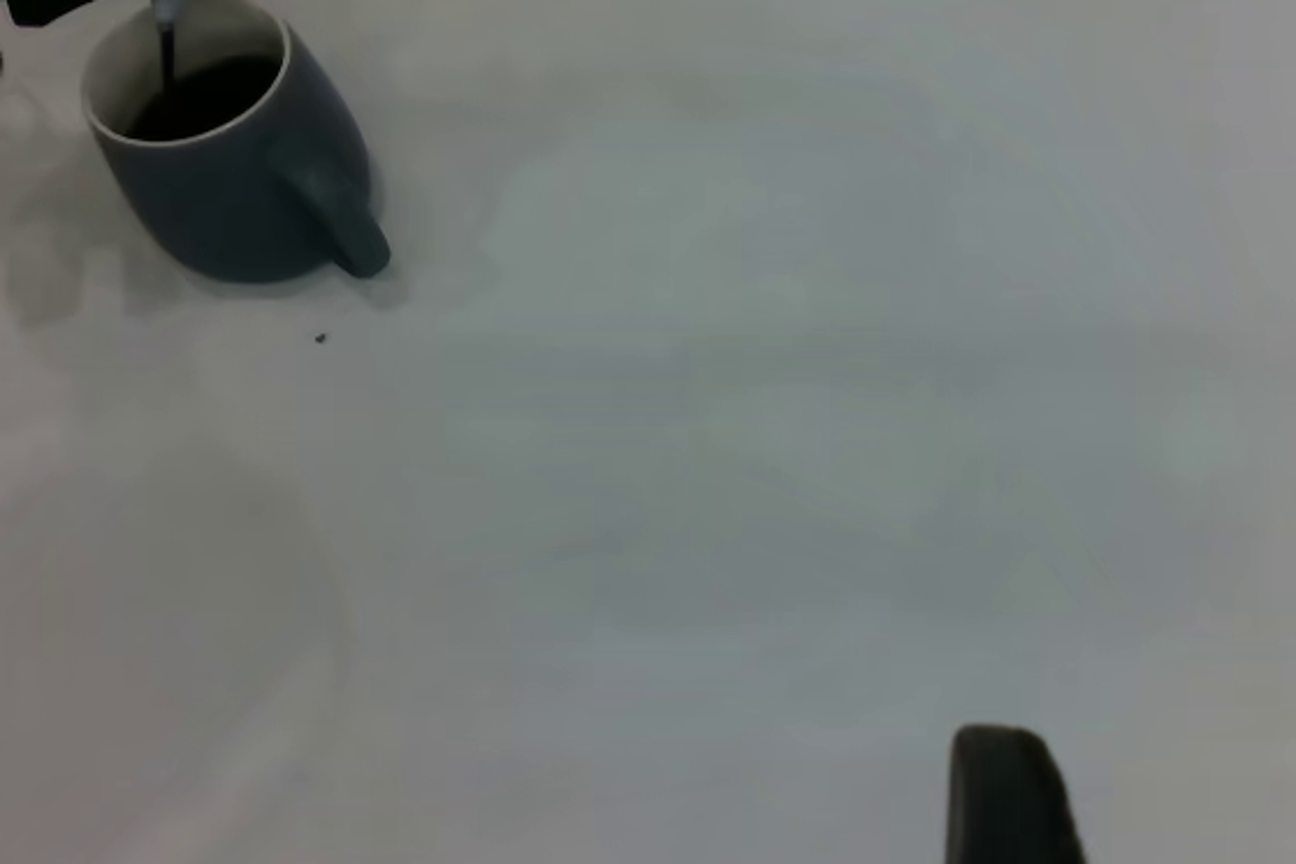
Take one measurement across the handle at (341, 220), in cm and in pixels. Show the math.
Actual span ≈ 5.8 cm
Edge pixels: (299, 152), (374, 272)
Apparent span = √((374 - 299)² + (272 - 152)²) = 142 px
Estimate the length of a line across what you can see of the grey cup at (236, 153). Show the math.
Actual span ≈ 9.2 cm
Edge pixels: (133, 206), (342, 101)
Apparent span = √((342 - 133)² + (206 - 101)²) = 234 px
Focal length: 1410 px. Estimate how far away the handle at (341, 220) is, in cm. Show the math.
Distance from the camera = focal length · actual span / apparent span = 1410 · 5.8 / 142 = 57.6 cm
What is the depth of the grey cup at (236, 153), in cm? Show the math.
Distance from the camera = focal length · actual span / apparent span = 1410 · 9.2 / 234 = 55.4 cm
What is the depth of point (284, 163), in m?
0.55
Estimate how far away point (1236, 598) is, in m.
0.50
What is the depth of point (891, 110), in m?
0.63
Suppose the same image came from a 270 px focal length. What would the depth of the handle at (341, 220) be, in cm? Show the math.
Distance from the camera = focal length · actual span / apparent span = 270 · 5.8 / 142 = 11.0 cm
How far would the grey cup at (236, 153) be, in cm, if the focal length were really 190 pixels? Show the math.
Distance from the camera = focal length · actual span / apparent span = 190 · 9.2 / 234 = 7.5 cm
